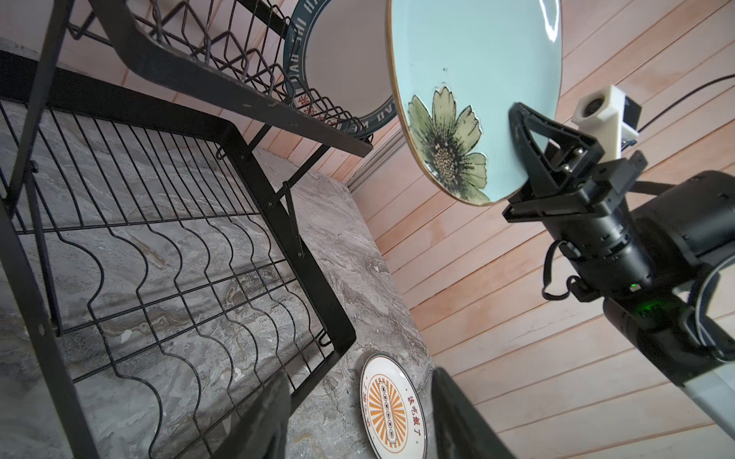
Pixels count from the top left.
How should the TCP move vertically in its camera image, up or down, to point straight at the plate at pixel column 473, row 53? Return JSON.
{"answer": "up"}

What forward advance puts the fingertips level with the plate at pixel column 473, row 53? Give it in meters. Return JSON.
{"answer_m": 0.157}

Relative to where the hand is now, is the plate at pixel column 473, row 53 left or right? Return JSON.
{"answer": "right"}

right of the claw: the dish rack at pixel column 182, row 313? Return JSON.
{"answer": false}

